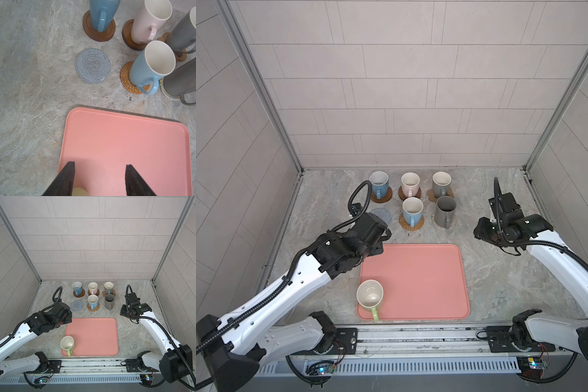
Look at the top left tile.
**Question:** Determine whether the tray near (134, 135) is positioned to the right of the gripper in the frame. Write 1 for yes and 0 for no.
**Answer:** 1

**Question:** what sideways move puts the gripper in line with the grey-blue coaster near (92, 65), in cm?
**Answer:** 1.7 centimeters left

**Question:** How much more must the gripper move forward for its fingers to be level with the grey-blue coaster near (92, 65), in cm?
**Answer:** 28.8 centimeters

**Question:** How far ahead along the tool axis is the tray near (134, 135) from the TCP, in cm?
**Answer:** 19.0 centimeters

